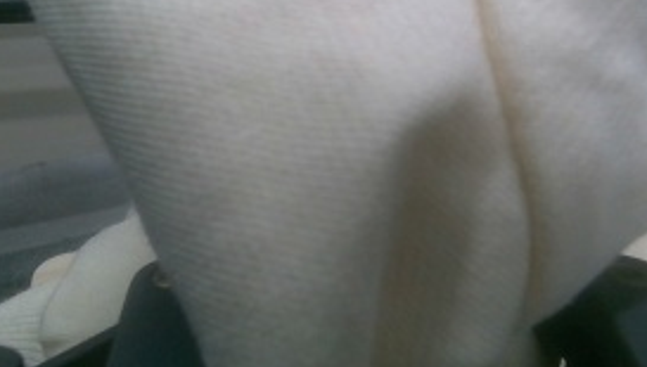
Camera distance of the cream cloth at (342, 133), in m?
0.049
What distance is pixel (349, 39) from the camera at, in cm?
5.0
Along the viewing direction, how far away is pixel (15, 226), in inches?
55.4
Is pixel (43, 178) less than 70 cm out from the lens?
no
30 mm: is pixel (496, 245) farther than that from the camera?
yes
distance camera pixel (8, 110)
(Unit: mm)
1216
